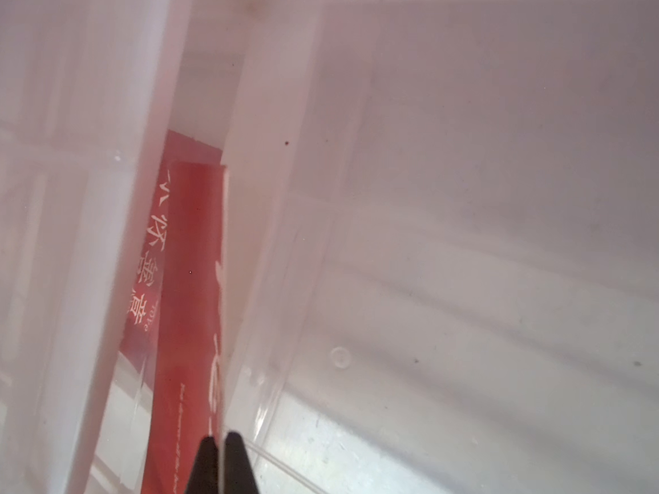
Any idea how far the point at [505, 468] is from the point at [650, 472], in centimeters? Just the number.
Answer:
4.2
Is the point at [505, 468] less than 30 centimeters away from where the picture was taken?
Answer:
Yes
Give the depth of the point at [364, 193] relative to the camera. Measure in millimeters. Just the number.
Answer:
199
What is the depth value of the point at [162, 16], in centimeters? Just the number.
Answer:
6.8
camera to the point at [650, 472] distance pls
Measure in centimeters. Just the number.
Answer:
17.0
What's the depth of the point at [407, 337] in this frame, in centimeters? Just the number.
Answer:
19.4
